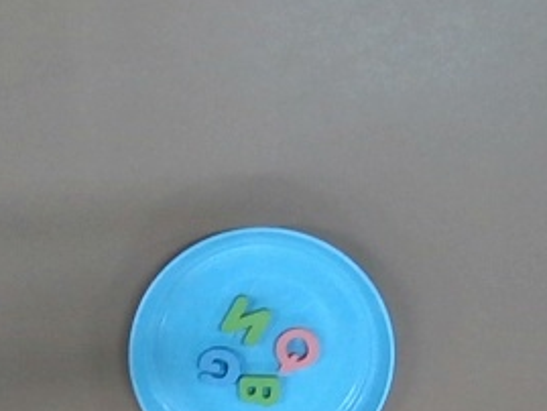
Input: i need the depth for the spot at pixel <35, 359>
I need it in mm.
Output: approximately 600 millimetres
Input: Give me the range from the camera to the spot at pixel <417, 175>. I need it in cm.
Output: approximately 59.0 centimetres
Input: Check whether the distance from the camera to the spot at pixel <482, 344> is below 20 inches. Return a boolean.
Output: false
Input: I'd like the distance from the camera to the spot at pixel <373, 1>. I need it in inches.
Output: approximately 22.6 inches
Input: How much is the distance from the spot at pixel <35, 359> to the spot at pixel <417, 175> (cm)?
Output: approximately 32.4 centimetres
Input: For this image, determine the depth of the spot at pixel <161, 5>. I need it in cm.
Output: approximately 57.2 centimetres
